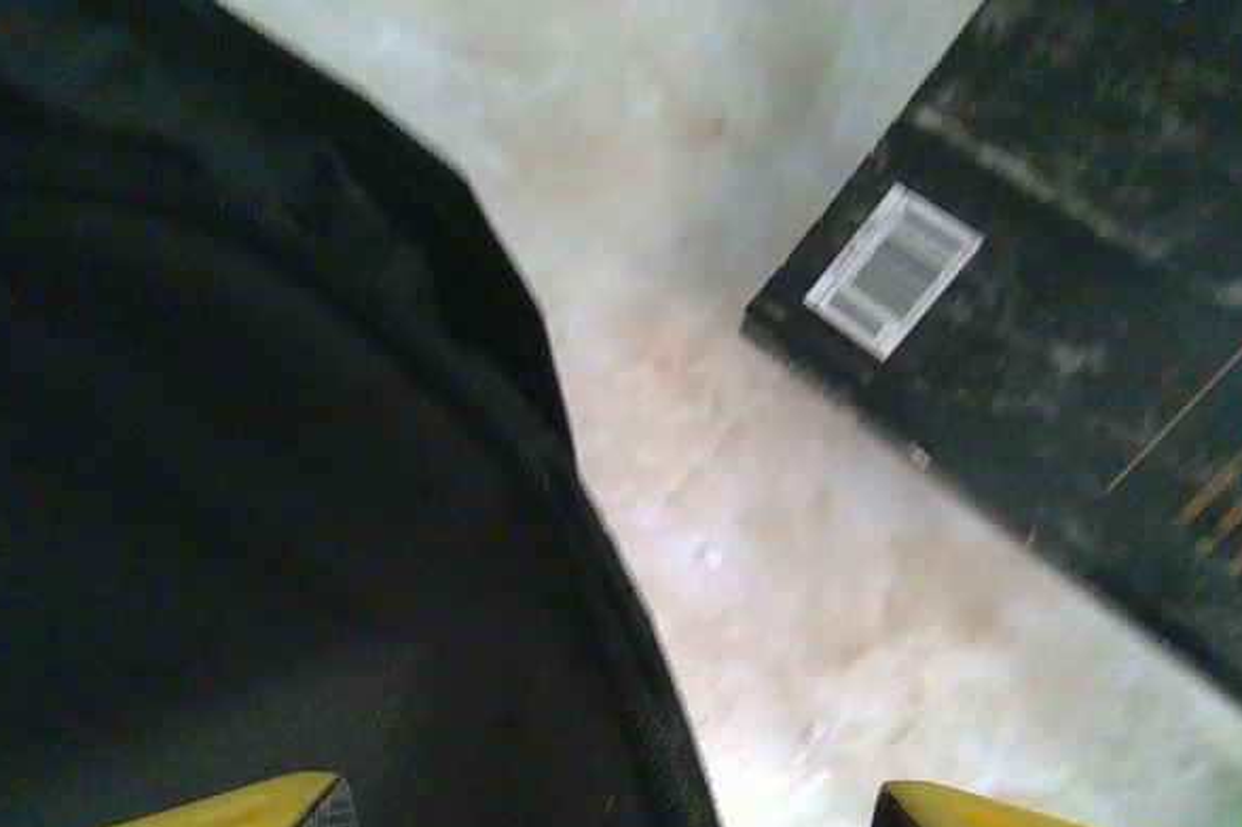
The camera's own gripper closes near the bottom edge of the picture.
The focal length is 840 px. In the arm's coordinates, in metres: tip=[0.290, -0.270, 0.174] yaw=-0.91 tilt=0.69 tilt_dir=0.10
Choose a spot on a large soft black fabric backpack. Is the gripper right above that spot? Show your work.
Large soft black fabric backpack: at (269, 523)
Spot straight below the gripper: (395, 697)
Offset right in the picture: about -0.034 m
Offset up in the picture: about 0.046 m
Picture right, in the arm's axes = (cos(yaw), sin(yaw)) = (cos(-0.91), sin(-0.91)) = (0.614, -0.790)
Picture up, in the arm's axes = (-sin(yaw), cos(yaw)) = (0.790, 0.614)
Move = offset right * picture right + offset up * picture up = -0.034 * (0.614, -0.790) + 0.046 * (0.790, 0.614) = (0.015, 0.055) m
New position = tip + move = (0.290, -0.270) + (0.015, 0.055) = (0.305, -0.215) m
Length of the move = sqrt(0.015^2 + 0.055^2) = 0.057 m
Lined up (within 0.02 m)? 0.057 >= 0.02, so no
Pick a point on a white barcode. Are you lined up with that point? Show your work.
White barcode: at (908, 248)
Spot straight below the gripper: (395, 697)
Offset right in the picture: about 0.119 m
Offset up in the picture: about 0.120 m
Picture right, in the arm's axes = (cos(yaw), sin(yaw)) = (cos(-0.91), sin(-0.91)) = (0.614, -0.790)
Picture up, in the arm's axes = (-sin(yaw), cos(yaw)) = (0.790, 0.614)
Move = offset right * picture right + offset up * picture up = 0.119 * (0.614, -0.790) + 0.120 * (0.790, 0.614) = (0.168, -0.020) m
New position = tip + move = (0.290, -0.270) + (0.168, -0.020) = (0.458, -0.290) m
Length of the move = sqrt(0.168^2 + (-0.020)^2) = 0.169 m
Lined up (within 0.02 m)? 0.169 >= 0.02, so no
